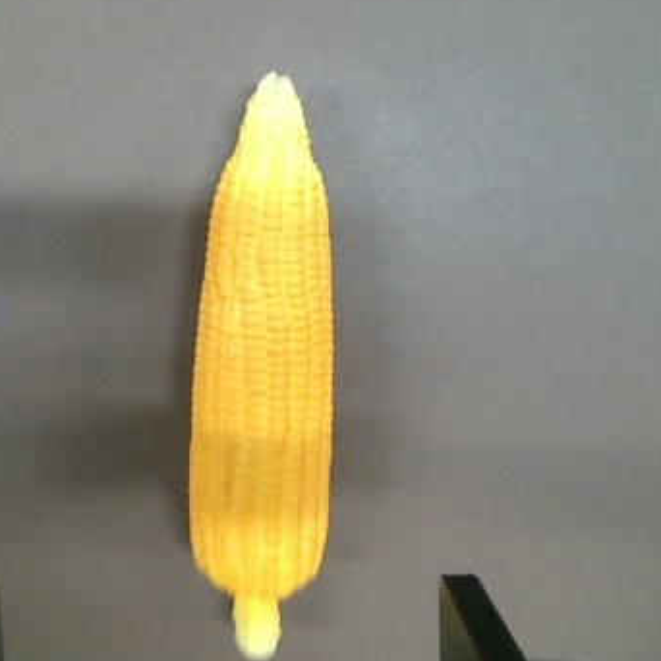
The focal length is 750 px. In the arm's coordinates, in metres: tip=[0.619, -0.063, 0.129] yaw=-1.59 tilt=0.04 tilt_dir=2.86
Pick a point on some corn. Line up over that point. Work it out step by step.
Corn: at (261, 408)
Going straight down, the gripper lands at: (238, 462)
Error right in the image: about 0.008 m
Error up in the image: about 0.017 m
Image right, in the arm's axes = (cos(yaw), sin(yaw)) = (cos(-1.59), sin(-1.59)) = (-0.019, -1.000)
Image up, in the arm's axes = (-sin(yaw), cos(yaw)) = (1.000, -0.019)
Move = error right * image right + error up * image up = 0.008 * (-0.019, -1.000) + 0.017 * (1.000, -0.019) = (0.017, -0.008) m
Target = tip + move = (0.619, -0.063) + (0.017, -0.008) = (0.636, -0.071) m
Distance to move = sqrt(0.017^2 + (-0.008)^2) = 0.019 m
Lined up to begin with (within 0.02 m)? 0.019 < 0.02, so yes
